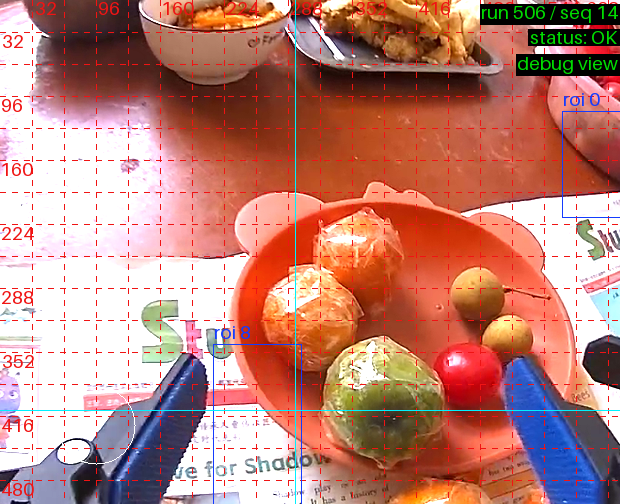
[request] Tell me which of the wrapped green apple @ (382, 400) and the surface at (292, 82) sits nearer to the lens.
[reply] the wrapped green apple @ (382, 400)
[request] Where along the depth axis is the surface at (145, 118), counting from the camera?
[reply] 29.0 cm
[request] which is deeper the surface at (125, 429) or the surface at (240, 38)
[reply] the surface at (240, 38)
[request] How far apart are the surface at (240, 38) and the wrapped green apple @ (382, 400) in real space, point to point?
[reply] 24.1 cm
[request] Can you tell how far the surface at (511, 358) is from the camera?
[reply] 19.3 cm
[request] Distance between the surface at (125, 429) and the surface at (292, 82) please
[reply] 30.5 cm
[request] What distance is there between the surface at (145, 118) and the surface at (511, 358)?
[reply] 26.8 cm
